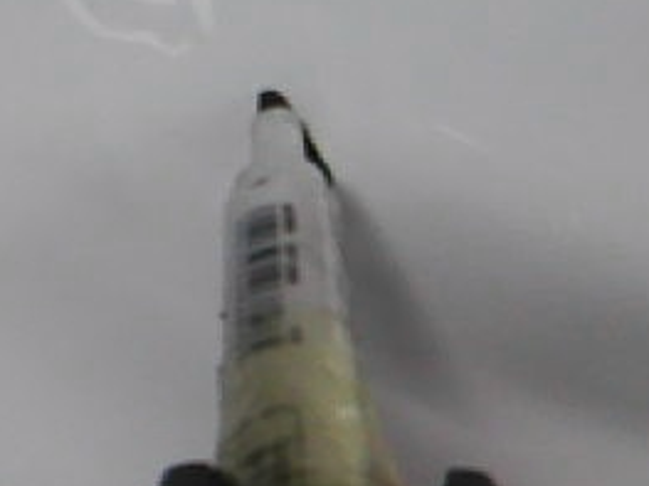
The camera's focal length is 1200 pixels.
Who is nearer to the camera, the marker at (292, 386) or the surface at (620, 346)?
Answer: marker at (292, 386)
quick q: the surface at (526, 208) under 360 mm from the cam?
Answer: yes
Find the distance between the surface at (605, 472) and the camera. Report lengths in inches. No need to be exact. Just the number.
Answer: 6
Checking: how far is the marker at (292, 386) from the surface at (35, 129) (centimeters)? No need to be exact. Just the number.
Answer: 10
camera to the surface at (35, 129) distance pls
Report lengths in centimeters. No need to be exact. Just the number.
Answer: 19
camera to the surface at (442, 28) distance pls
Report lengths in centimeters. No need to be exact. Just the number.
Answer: 16
